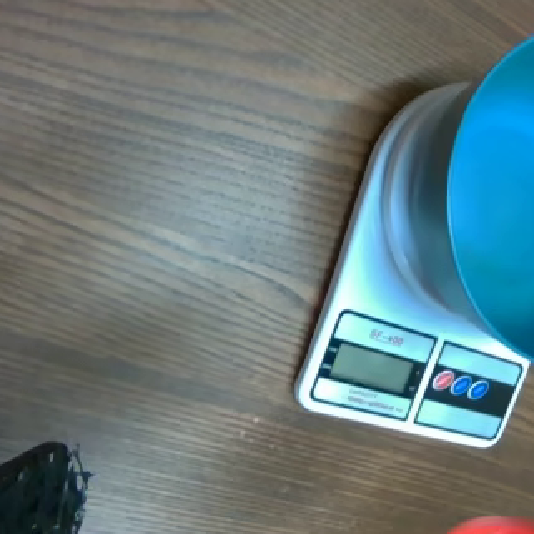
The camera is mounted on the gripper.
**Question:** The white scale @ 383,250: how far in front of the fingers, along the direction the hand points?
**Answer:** Roughly 21.4 centimeters.

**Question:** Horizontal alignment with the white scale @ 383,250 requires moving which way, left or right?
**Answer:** Easy: right.

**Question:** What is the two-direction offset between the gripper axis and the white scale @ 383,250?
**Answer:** Move 2.3 centimeters right and 4.6 centimeters down.

